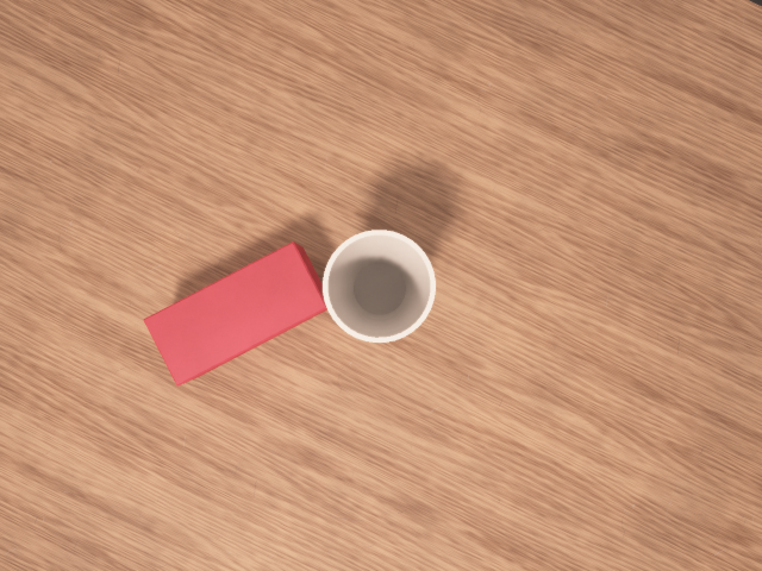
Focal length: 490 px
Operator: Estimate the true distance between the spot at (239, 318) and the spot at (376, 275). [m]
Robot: About 0.108 meters
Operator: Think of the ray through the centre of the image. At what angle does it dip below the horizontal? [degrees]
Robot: About 89 degrees
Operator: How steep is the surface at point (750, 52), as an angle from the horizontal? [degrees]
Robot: About 0 degrees
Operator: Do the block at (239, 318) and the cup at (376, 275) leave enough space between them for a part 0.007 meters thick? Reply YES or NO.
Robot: YES
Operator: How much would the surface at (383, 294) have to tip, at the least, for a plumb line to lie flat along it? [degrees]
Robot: About 90 degrees
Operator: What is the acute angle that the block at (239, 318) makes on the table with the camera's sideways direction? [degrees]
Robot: About 28 degrees
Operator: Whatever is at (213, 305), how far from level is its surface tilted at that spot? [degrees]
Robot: About 0 degrees
